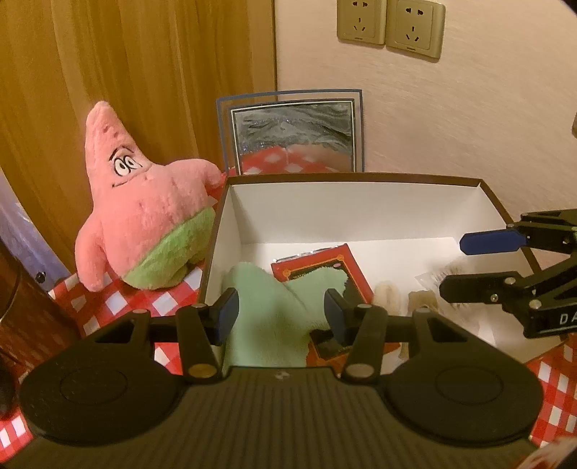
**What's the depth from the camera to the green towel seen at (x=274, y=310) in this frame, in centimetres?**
The green towel seen at (x=274, y=310) sits about 25.1 cm away.

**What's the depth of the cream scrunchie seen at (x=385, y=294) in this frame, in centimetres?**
The depth is 29.4 cm.

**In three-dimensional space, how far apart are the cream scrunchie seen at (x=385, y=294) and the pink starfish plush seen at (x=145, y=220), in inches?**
I get 11.1 in.

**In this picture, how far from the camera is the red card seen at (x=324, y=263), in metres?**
0.349 m, roughly.

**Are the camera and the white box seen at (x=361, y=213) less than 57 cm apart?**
yes

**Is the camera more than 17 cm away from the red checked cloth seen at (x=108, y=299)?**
yes

